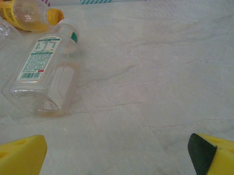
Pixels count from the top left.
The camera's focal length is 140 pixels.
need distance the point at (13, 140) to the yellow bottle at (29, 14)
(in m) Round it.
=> 0.24 metres
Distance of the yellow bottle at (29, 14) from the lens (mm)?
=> 282 millimetres
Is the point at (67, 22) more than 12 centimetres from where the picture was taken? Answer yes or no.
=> Yes
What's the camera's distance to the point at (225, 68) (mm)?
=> 206 millimetres
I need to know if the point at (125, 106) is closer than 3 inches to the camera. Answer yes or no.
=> No
